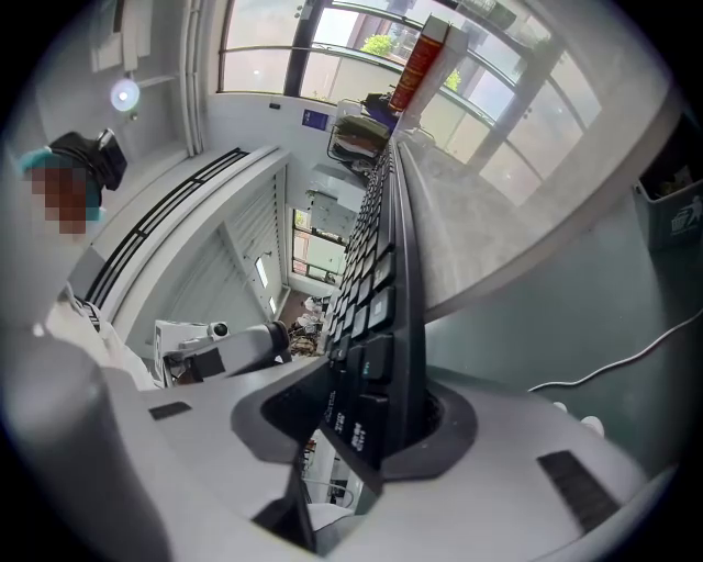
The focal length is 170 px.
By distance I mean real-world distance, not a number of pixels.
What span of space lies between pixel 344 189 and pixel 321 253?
266.7 cm

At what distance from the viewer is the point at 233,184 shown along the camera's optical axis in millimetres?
1826

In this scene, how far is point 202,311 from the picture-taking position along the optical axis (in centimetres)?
220.3

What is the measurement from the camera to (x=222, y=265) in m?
2.482

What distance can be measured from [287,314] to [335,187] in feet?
13.692

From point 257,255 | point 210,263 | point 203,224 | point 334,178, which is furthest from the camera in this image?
point 257,255

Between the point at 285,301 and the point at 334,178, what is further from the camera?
the point at 285,301

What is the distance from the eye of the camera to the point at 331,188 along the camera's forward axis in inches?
114.76

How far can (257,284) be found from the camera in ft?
12.890

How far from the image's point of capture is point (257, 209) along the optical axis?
299.3 cm

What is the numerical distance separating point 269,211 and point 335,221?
1621 mm

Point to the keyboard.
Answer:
(378,274)

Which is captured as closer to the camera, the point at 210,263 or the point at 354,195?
the point at 210,263

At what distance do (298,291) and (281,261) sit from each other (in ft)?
3.810

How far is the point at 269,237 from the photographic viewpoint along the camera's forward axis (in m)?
4.160

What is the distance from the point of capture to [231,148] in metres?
2.619

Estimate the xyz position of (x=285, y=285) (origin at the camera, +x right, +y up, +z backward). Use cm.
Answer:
(-227.0, -24.5, -566.2)

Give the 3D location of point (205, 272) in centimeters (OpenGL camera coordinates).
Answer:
(-220.2, 9.6, -209.8)
